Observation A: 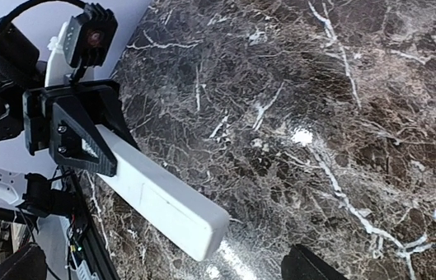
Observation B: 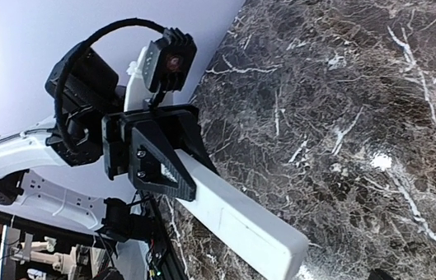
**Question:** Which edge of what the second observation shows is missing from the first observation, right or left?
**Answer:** left

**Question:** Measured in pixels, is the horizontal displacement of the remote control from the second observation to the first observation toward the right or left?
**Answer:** left

